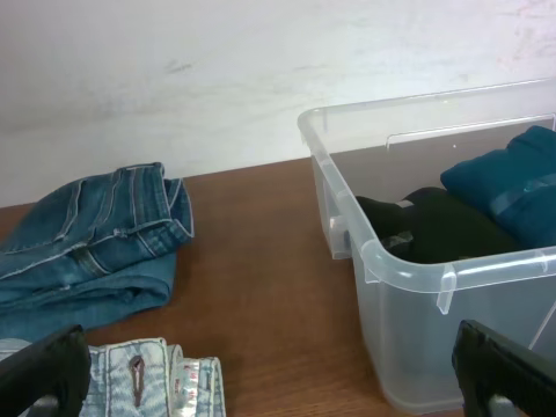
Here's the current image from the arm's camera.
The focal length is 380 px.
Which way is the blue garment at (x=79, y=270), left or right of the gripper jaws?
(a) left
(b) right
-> a
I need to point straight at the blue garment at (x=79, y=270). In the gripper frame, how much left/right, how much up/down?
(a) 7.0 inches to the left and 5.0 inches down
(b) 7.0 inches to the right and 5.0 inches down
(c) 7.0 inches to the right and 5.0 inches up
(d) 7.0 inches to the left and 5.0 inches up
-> a
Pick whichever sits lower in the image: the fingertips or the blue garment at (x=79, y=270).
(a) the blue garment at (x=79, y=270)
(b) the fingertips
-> b
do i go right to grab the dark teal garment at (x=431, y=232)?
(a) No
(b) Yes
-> b
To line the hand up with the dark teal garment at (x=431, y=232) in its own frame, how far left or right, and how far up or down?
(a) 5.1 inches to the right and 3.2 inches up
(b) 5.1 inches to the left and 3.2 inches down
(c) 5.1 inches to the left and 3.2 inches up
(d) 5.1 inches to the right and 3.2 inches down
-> d
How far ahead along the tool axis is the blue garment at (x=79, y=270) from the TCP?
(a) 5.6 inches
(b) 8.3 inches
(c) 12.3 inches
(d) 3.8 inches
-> b
